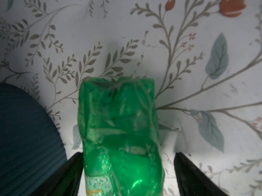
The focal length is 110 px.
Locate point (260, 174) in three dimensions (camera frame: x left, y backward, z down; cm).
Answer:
(-10.1, -9.1, 5.6)

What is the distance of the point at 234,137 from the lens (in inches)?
3.58

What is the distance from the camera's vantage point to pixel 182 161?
3.29 inches

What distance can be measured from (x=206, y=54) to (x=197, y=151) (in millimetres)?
76

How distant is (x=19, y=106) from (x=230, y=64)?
0.193m

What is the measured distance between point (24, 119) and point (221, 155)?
18.1cm

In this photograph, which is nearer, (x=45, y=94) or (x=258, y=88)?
(x=258, y=88)

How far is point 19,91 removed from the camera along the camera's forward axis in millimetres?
129

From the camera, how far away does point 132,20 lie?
0.314ft

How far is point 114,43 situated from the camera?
0.102m

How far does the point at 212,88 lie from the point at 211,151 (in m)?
0.050

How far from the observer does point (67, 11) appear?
108 mm

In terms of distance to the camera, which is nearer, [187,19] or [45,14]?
[187,19]

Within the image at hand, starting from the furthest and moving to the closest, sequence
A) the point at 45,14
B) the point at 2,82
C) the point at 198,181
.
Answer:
the point at 2,82
the point at 45,14
the point at 198,181

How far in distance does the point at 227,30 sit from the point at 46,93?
7.07 inches

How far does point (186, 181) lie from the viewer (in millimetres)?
81

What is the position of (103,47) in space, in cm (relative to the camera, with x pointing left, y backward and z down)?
(2.6, -10.5, -4.5)

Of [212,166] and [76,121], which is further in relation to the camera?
[76,121]

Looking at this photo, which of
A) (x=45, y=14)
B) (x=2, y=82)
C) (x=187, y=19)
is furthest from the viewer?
(x=2, y=82)

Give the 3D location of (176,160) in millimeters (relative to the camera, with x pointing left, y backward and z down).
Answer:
(-37, -94, 48)

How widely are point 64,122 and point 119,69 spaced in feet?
0.285

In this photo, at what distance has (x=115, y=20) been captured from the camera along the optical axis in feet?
0.324

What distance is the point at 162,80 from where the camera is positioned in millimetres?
97
